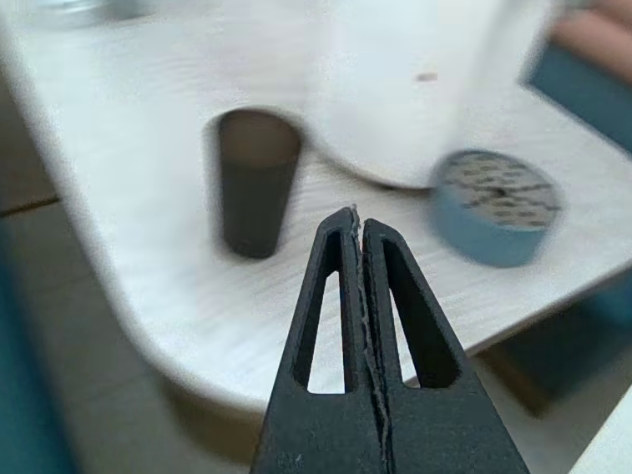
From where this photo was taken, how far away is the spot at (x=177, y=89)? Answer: Around 689 mm.
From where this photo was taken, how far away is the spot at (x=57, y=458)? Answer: Around 626 mm.
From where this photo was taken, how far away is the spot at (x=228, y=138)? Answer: Around 449 mm.
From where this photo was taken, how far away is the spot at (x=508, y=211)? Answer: Around 523 mm.
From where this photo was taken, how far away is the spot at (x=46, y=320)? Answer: Around 1324 mm.
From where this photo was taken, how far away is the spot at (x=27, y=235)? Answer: Around 1504 mm.
